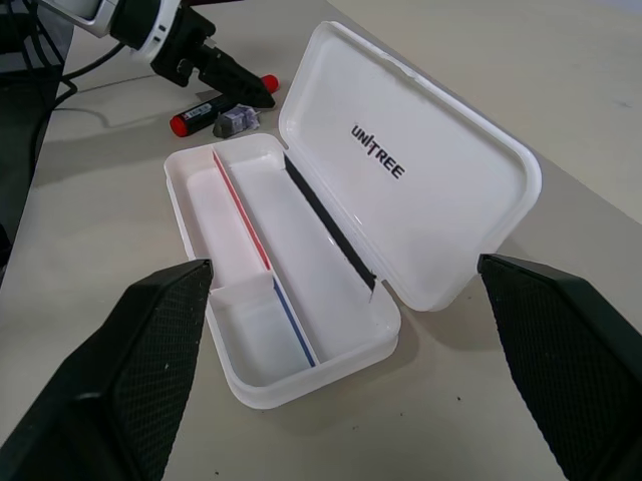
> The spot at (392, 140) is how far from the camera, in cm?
~21.2 centimeters
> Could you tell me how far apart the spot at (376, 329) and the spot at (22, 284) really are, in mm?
~204 millimeters
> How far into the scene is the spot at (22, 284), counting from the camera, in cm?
~22.9 centimeters
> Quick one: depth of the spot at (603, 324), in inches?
~2.5 inches
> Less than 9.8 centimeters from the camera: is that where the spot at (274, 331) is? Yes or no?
no
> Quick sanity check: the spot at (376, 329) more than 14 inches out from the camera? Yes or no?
no
